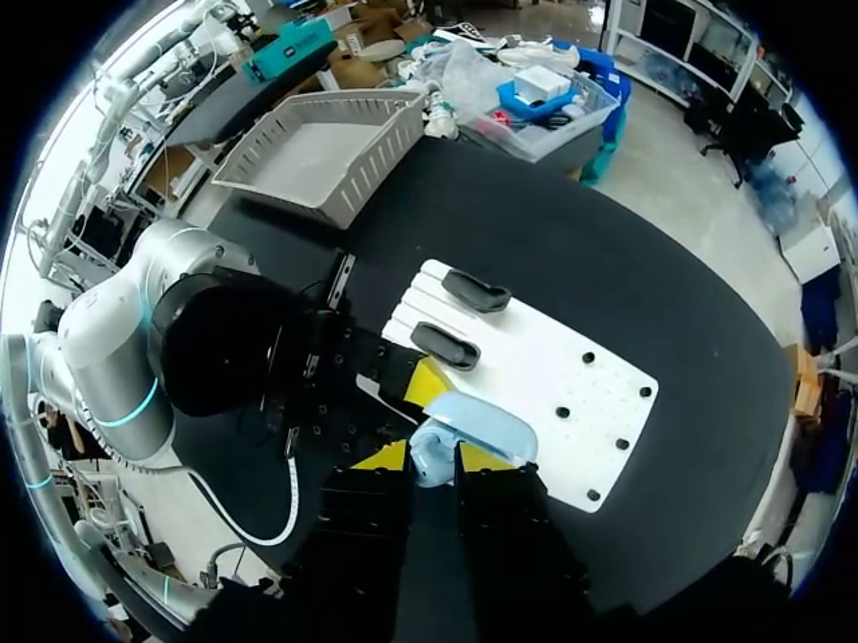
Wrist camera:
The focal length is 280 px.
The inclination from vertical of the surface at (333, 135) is 89°.
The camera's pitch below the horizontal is 72°.
